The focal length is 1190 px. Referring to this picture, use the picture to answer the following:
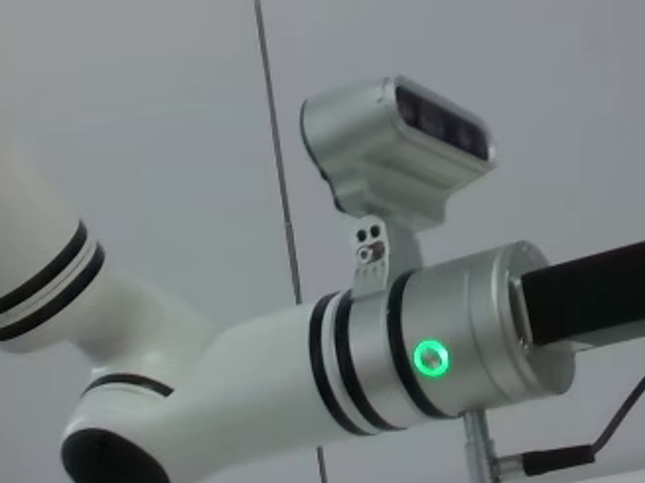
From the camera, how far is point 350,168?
0.497 meters

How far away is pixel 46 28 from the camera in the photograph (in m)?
0.816

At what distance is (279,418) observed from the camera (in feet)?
1.649

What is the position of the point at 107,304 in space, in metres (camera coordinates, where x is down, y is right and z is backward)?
(0.028, -0.095, -0.528)

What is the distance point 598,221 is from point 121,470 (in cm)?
47.3

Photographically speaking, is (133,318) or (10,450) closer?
(133,318)

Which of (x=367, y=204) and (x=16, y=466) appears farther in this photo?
(x=16, y=466)

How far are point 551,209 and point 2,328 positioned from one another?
0.477m

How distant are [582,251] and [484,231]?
7.6 cm

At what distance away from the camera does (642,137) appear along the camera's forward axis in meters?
0.881

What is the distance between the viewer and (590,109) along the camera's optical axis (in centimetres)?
87.5

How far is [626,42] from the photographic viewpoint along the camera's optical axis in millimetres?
877

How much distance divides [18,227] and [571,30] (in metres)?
0.505

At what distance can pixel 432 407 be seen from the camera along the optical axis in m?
0.476

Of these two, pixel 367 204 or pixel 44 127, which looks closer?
pixel 367 204

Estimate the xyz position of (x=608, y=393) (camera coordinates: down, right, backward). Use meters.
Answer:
(0.113, 0.212, -0.885)

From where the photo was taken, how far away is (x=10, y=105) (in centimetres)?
81.4

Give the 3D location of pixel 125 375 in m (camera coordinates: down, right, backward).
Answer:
(0.060, -0.088, -0.533)

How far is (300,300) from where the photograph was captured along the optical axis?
84.5 centimetres

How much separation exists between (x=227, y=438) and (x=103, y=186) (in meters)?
0.354

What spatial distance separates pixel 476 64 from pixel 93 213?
0.292 m
